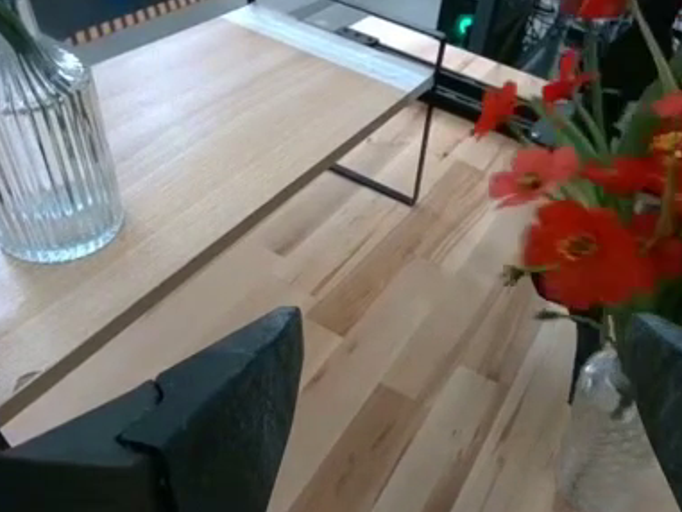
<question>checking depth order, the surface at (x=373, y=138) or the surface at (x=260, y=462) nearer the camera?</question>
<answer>The surface at (x=260, y=462)</answer>
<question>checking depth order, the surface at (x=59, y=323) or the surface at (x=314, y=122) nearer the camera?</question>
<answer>The surface at (x=59, y=323)</answer>
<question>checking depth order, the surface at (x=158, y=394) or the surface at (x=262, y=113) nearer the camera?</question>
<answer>The surface at (x=158, y=394)</answer>
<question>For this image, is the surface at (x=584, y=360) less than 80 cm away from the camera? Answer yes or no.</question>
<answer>Yes</answer>
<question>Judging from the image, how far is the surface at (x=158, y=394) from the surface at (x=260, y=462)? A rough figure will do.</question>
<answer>About 2 cm</answer>
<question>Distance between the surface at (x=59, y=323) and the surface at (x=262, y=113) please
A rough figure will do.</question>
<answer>About 21 cm</answer>
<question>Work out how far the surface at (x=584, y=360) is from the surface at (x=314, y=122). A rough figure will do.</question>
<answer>About 25 cm</answer>
